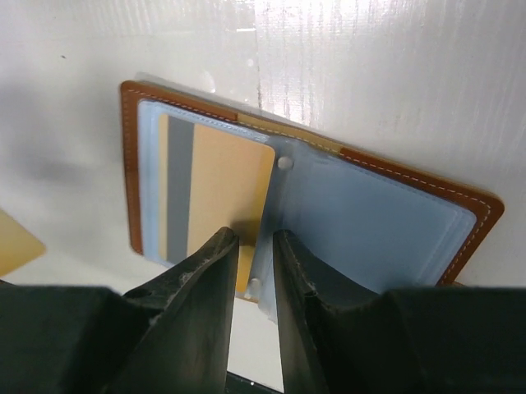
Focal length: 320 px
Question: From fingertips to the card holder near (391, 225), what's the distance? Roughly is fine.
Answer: Estimated at 6 centimeters.

